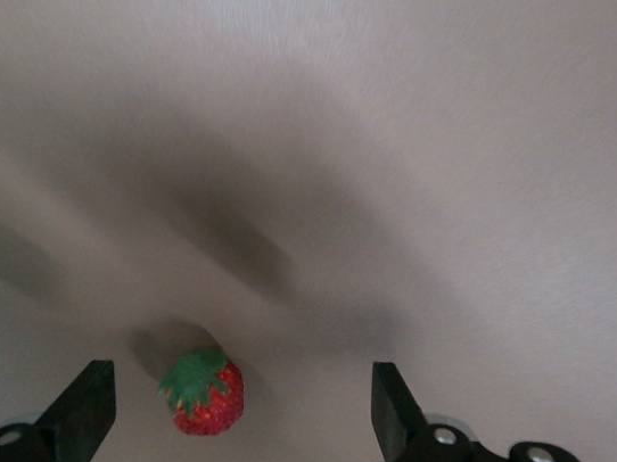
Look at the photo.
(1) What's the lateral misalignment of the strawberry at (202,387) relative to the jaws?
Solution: 15 mm left or so.
